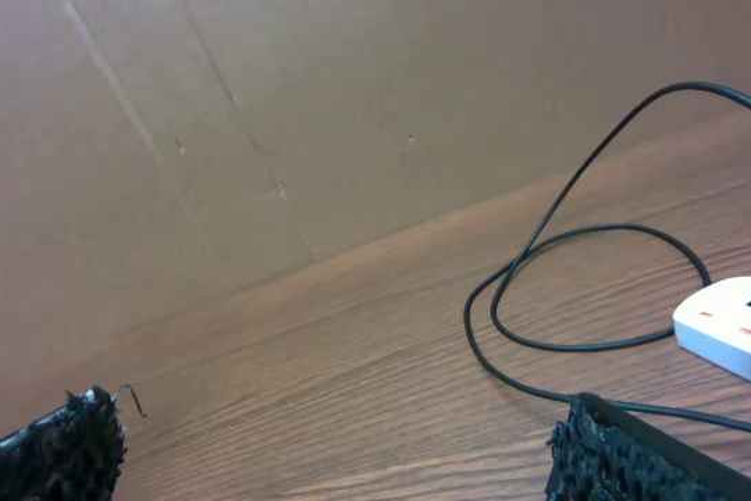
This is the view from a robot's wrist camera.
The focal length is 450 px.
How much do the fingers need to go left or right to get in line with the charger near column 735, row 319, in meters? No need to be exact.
0.23 m right.
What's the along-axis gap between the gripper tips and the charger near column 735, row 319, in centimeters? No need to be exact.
15 cm.
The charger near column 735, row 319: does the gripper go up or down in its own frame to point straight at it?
Down.
